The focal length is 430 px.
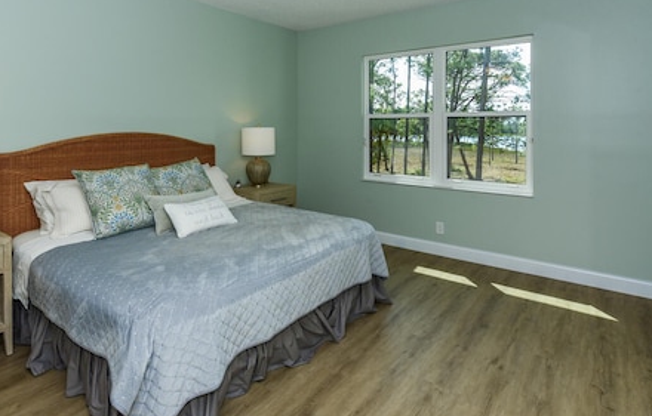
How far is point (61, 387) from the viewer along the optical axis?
2.11 m

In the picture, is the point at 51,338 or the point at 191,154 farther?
the point at 191,154

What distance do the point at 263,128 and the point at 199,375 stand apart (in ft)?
9.95

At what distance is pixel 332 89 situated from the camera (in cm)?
494

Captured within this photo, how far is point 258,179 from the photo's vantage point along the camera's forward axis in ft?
14.3

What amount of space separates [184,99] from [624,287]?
12.8ft

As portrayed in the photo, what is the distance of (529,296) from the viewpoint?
138 inches

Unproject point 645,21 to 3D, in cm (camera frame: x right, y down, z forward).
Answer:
(230, -137, 330)

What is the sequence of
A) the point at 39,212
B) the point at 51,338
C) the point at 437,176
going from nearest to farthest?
1. the point at 51,338
2. the point at 39,212
3. the point at 437,176

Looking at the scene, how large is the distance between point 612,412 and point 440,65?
313 cm

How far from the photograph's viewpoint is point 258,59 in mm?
4536

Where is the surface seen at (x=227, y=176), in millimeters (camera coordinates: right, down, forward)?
(-1019, -324, 4314)

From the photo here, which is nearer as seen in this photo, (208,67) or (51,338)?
(51,338)

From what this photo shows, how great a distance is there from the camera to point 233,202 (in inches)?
143

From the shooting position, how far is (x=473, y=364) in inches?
99.5

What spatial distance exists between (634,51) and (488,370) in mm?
2625

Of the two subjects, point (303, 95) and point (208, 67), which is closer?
point (208, 67)

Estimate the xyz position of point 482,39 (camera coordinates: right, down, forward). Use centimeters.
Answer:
(140, -154, 396)

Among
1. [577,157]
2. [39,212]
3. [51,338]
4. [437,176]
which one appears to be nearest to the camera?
[51,338]

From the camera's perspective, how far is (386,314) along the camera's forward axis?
10.3 ft

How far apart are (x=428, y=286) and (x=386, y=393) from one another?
1.56 m

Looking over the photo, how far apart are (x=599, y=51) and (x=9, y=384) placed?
4.48 m

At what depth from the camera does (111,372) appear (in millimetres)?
1698
